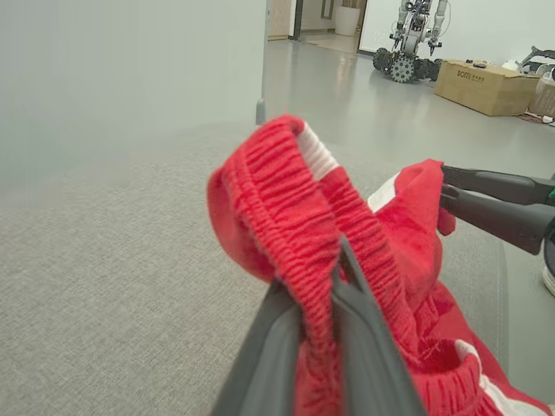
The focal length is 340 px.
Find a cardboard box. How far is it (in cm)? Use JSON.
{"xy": [490, 89], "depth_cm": 217.9}
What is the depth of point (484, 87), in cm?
221.8
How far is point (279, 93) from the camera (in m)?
2.146
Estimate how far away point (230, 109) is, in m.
0.965
